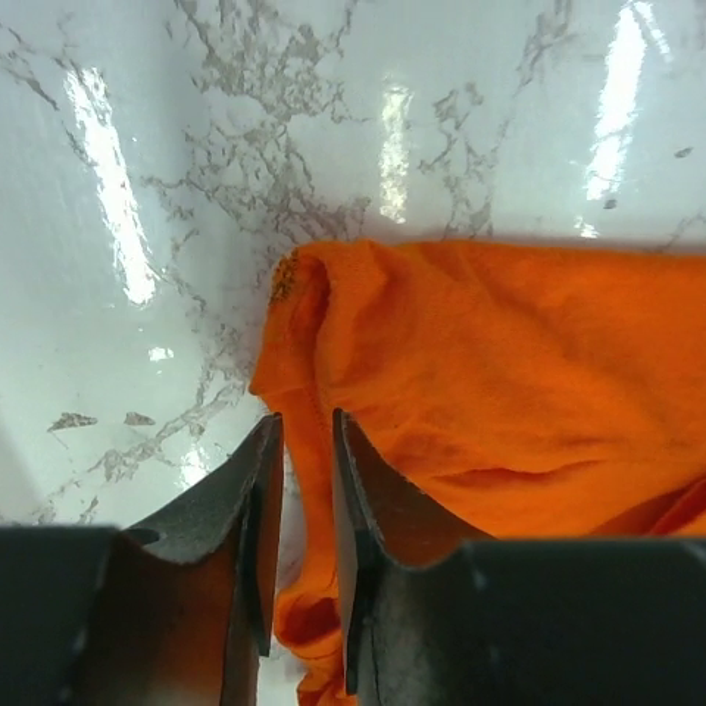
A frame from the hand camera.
After a 5.2 cm push forward along its pointing axis, is the end effector still shy of the cloth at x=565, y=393? Yes or no? -> No
What's the lateral misalignment of the cloth relative to the jaws? -> Right: 8.1 cm
